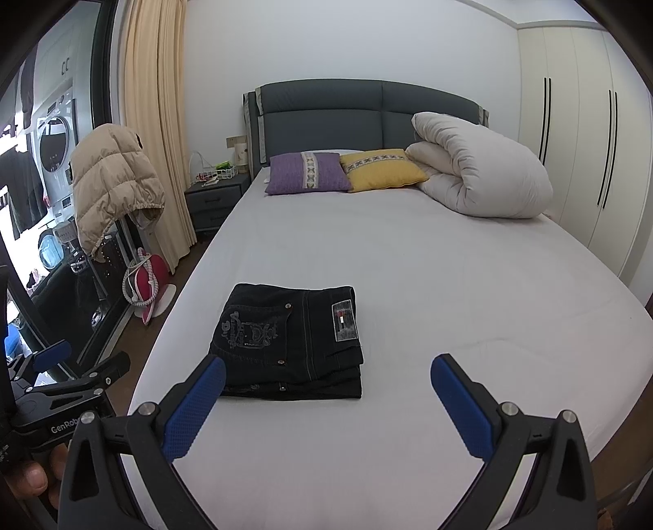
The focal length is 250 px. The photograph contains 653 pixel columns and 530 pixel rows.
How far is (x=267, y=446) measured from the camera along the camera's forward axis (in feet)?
0.921

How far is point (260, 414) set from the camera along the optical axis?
319 mm

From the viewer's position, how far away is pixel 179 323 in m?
0.454

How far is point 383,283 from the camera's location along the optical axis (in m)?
0.569

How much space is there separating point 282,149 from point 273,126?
19.1cm

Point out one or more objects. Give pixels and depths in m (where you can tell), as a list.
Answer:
- rolled white duvet [478,175]
- white bed sheet [408,253]: 0.681 m

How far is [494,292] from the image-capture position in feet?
1.745

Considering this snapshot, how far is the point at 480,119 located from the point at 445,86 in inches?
17.71

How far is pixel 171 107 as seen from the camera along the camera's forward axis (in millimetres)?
1188

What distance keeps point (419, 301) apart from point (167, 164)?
5.547ft

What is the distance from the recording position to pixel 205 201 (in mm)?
1634

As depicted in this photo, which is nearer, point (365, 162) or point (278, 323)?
point (278, 323)

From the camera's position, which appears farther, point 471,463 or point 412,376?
point 412,376

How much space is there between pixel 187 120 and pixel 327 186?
1.431 m

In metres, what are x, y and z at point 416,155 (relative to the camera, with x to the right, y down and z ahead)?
(0.506, -0.691, 1.219)

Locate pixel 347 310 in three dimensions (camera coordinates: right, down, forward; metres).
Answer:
(0.039, 0.054, 0.435)

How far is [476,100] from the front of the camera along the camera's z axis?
147.5 centimetres

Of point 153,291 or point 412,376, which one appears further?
point 153,291
